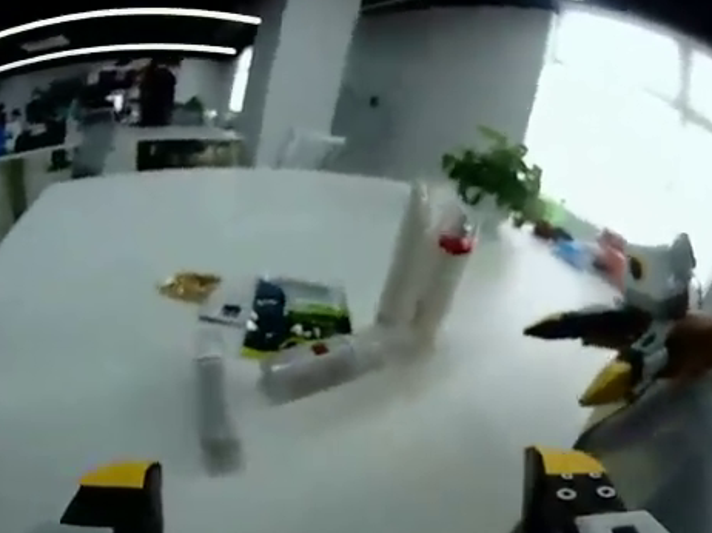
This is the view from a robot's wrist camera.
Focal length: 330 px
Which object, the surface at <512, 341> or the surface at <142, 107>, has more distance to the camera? surface at <142, 107>
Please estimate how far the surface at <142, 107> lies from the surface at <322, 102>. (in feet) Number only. 7.6
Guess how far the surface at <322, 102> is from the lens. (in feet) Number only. 9.4
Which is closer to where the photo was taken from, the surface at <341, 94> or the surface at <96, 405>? surface at <96, 405>
